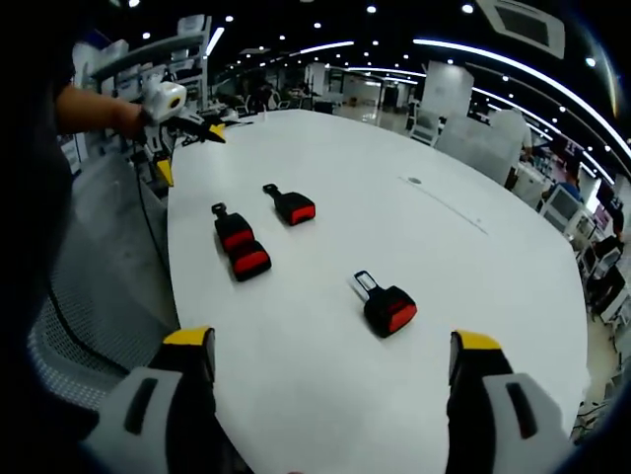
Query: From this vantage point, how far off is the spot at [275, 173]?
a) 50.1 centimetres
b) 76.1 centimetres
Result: a)
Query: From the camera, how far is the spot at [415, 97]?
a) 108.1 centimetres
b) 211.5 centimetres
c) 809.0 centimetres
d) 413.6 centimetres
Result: d)
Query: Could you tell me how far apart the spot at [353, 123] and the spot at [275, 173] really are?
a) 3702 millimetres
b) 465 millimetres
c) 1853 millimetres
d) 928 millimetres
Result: d)
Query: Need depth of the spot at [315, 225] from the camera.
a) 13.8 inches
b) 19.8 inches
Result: a)
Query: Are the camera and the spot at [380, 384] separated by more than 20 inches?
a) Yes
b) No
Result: b)
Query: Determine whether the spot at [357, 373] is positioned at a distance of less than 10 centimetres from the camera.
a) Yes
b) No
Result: b)
